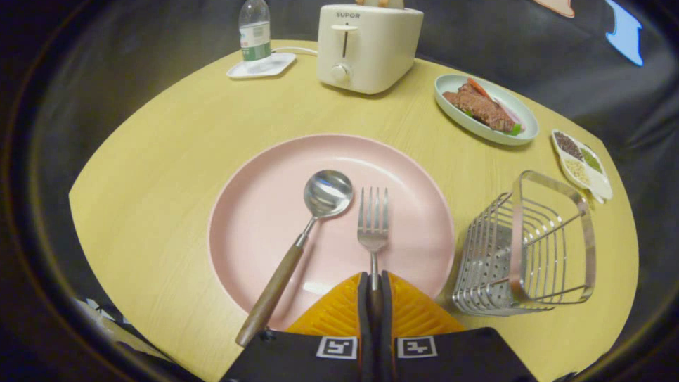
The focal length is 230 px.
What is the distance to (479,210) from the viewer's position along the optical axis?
22.3cm

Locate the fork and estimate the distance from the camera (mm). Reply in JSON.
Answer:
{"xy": [374, 225], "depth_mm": 199}

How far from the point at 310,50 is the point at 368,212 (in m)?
0.493

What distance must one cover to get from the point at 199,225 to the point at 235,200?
0.064 meters

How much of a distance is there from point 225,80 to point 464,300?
58.5 cm

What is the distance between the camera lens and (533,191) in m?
0.230

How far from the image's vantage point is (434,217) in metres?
0.199

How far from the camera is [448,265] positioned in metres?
0.160

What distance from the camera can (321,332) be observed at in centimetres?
8.0

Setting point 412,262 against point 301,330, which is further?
point 412,262

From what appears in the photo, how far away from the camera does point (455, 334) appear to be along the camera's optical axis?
0.061 m

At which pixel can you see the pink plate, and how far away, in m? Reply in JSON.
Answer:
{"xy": [253, 225], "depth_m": 0.209}

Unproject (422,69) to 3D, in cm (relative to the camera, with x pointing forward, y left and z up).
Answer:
(41.6, -17.1, 30.7)

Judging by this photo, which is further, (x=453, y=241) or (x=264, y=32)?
(x=264, y=32)

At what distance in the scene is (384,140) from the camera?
0.287 meters

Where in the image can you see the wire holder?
(527, 245)

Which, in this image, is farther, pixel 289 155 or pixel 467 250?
pixel 289 155

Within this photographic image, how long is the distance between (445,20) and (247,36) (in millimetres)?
487

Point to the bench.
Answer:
(154, 155)

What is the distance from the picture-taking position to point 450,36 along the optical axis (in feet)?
1.381

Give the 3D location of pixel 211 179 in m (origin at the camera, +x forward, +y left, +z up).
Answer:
(0.254, 0.161, 0.015)
